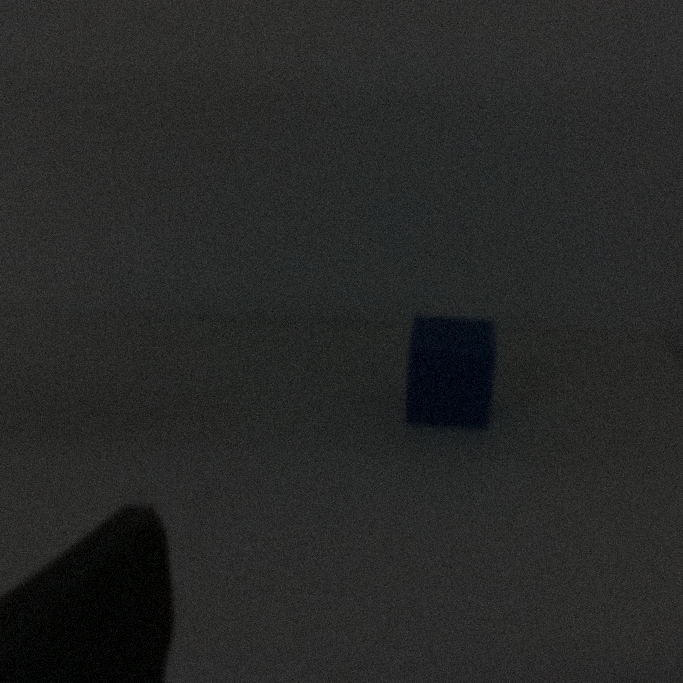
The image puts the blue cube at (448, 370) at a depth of 19.6 inches.
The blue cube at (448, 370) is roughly 1.9 inches across.
